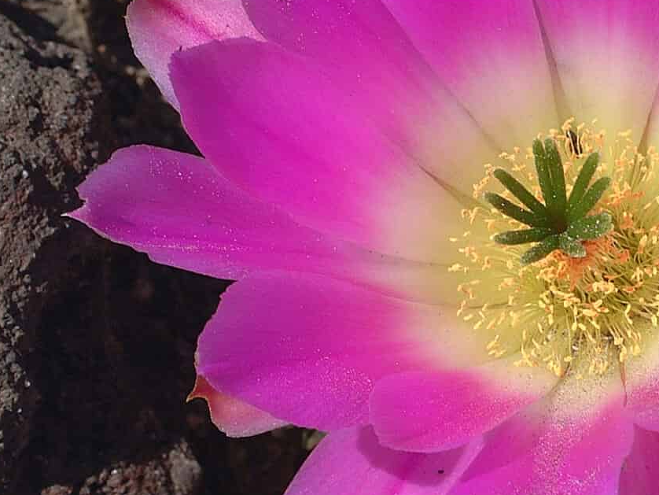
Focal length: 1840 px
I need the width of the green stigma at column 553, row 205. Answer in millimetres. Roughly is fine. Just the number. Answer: 13
